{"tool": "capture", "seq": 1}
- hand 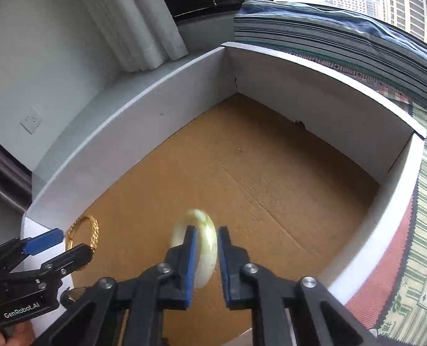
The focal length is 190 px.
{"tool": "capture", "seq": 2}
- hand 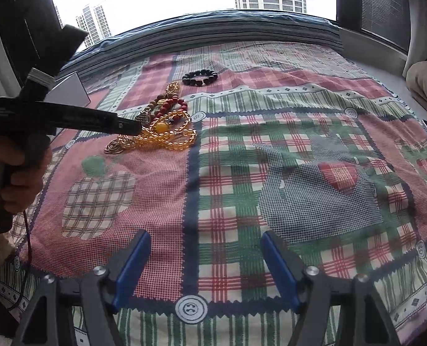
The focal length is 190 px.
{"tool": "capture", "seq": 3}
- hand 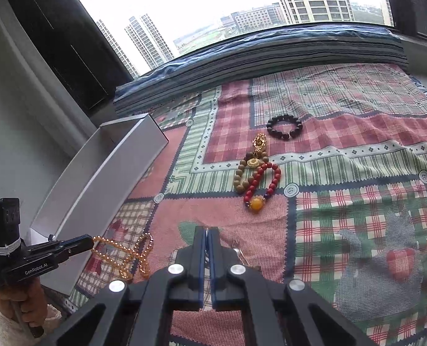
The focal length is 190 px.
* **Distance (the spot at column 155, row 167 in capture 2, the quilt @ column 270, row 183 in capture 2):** 125 mm.
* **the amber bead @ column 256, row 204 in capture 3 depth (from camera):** 265 mm.
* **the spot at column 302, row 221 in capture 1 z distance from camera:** 185 mm.
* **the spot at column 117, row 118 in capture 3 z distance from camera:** 860 mm.
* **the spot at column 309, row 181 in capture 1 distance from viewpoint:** 207 mm.
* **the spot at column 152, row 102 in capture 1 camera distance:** 264 mm.
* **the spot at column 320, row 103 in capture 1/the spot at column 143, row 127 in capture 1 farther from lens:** The spot at column 143, row 127 in capture 1.
